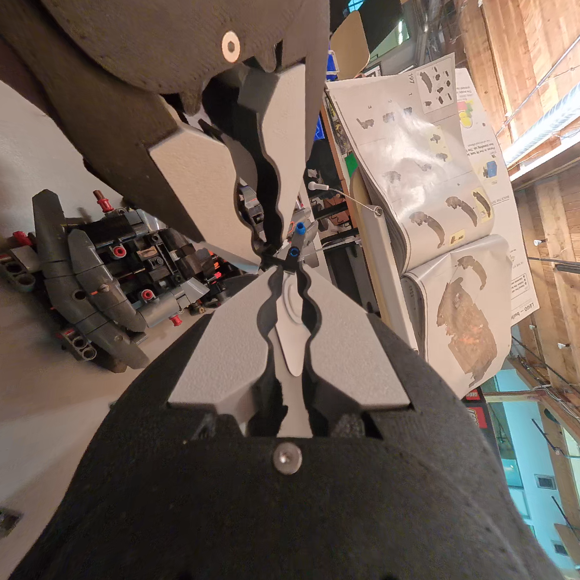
Prompt: How far from the camera would you say the manual @ column 439, row 194 is, in meters? Format: JSON
Response: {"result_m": 0.333}

Prompt: Checking: how far is the grey model @ column 103, row 282 from my camera right now, in meters? Format: JSON
Response: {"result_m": 0.142}

Prompt: Is the point at column 327, row 317 less than 0.2 metres from the camera? Format: JSON
Response: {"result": true}

